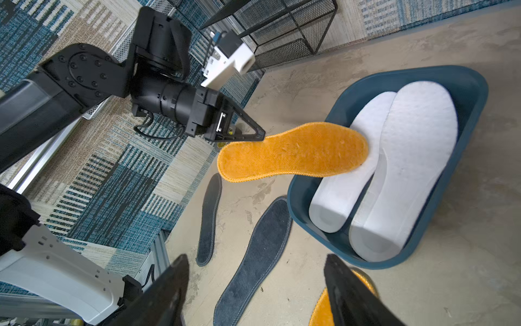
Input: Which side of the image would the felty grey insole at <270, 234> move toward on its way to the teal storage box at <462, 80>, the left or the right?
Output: right
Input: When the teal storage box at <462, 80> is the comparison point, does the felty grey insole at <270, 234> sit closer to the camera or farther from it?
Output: farther
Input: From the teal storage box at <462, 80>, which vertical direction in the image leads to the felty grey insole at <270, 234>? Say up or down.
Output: down
